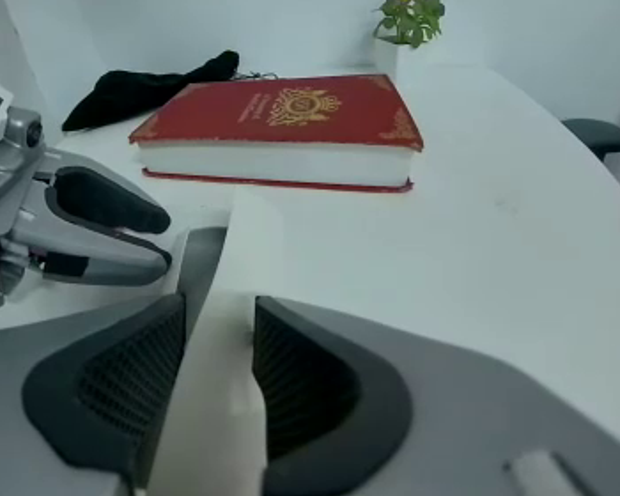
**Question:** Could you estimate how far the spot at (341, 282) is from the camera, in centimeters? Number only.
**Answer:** 18.2

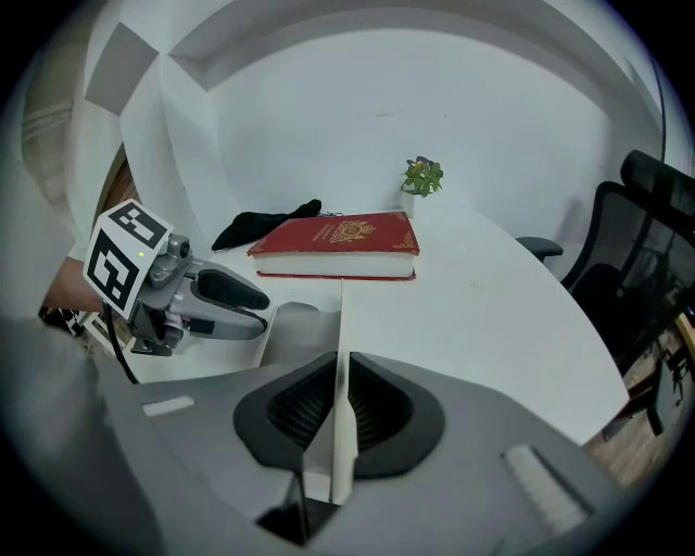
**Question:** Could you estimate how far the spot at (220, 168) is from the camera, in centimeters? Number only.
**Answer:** 43.6

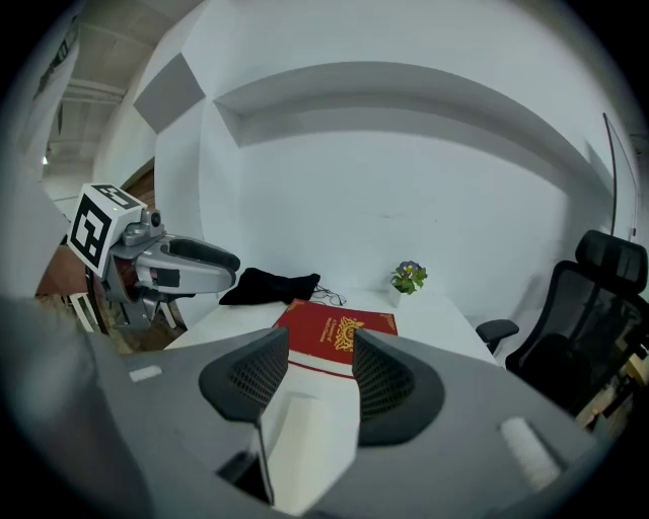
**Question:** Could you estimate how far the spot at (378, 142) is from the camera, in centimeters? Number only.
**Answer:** 39.8

